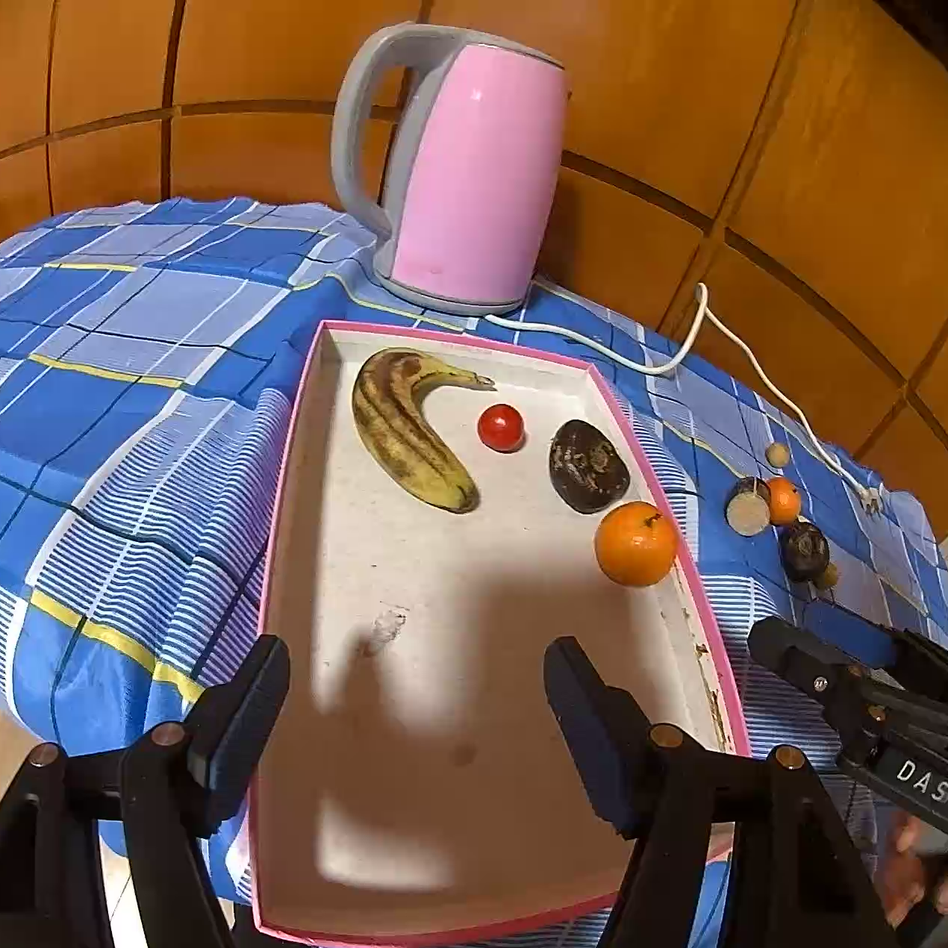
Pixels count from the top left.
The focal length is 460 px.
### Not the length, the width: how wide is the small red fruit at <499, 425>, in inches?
1.0 in

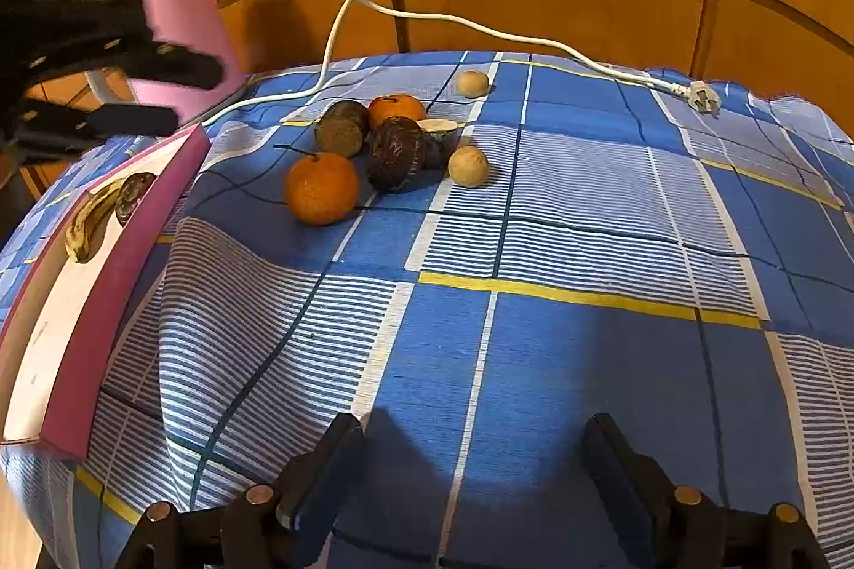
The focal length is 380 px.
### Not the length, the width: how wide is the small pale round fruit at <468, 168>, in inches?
0.8 in

